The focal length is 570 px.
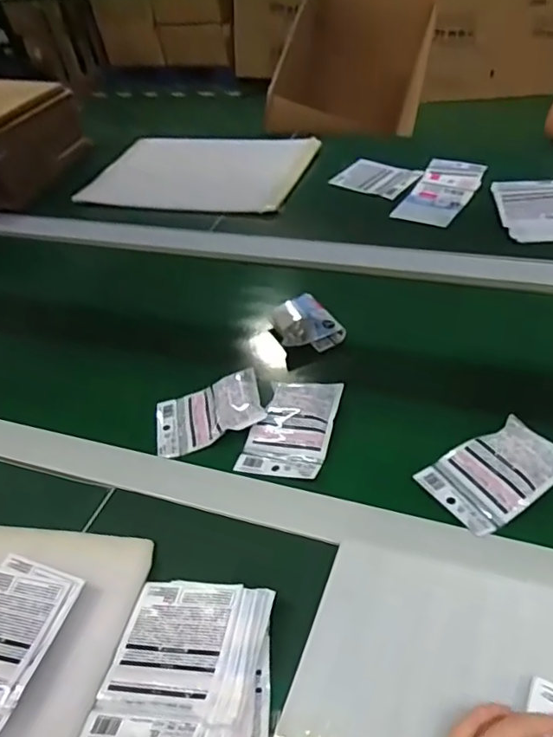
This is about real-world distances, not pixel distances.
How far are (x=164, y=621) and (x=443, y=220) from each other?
71.5 cm

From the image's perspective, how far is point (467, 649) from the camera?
411mm

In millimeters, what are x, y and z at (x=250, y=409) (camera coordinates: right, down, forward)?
(-28, 50, 653)

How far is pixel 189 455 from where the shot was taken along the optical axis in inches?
25.54

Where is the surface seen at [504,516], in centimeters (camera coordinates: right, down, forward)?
(21.5, 13.9, 50.5)

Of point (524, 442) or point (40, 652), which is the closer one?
point (40, 652)

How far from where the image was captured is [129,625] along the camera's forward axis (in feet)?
1.55

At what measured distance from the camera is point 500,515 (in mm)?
506

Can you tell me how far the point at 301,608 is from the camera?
0.47 m

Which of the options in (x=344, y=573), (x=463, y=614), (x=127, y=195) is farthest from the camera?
(x=127, y=195)

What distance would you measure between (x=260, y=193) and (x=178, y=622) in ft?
3.49

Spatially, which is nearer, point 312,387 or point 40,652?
point 40,652

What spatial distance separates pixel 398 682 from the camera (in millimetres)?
404

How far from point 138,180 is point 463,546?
97.0 cm

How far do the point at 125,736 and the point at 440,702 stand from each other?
0.24 meters

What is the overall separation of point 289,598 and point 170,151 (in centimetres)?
99.2

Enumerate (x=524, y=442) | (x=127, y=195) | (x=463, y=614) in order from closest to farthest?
(x=463, y=614) < (x=524, y=442) < (x=127, y=195)

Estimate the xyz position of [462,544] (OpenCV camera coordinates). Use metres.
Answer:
(0.163, 0.154, 0.470)

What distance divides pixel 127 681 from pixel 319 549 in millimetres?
192

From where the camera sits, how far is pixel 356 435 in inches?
24.11

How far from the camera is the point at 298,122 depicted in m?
1.22

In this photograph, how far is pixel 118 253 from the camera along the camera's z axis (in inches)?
31.70

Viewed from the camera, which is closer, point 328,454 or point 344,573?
point 344,573
